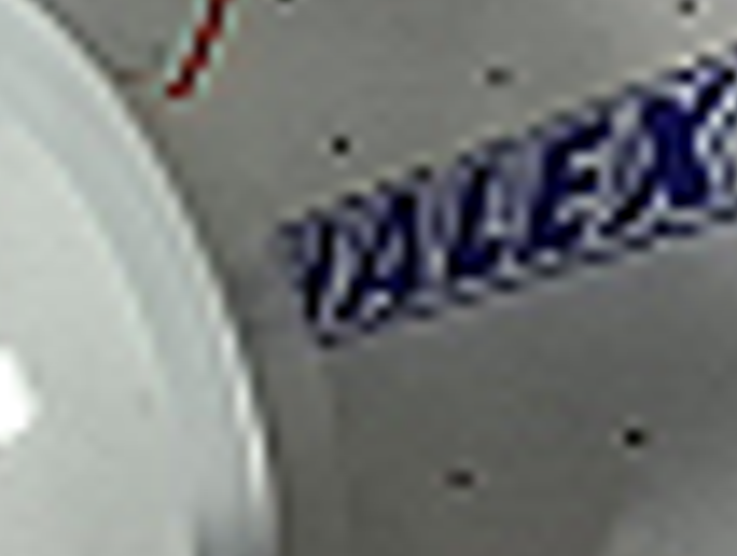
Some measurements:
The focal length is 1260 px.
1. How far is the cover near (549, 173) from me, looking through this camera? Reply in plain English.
The estimated depth of the cover near (549, 173) from the camera is 17.3 cm.
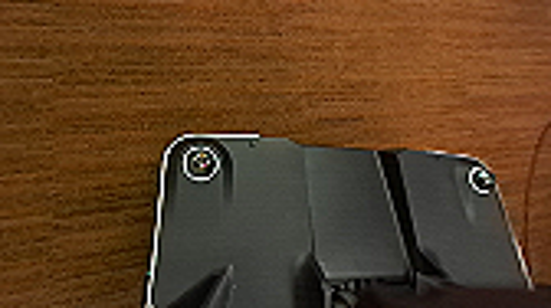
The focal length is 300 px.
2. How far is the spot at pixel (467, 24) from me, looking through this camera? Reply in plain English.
The estimated depth of the spot at pixel (467, 24) from the camera is 115.8 cm.
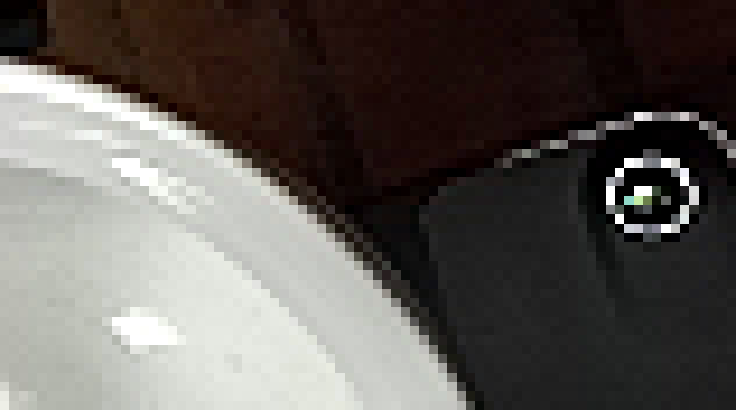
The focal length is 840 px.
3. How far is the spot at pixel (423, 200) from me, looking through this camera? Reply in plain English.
The estimated depth of the spot at pixel (423, 200) from the camera is 69.3 cm.
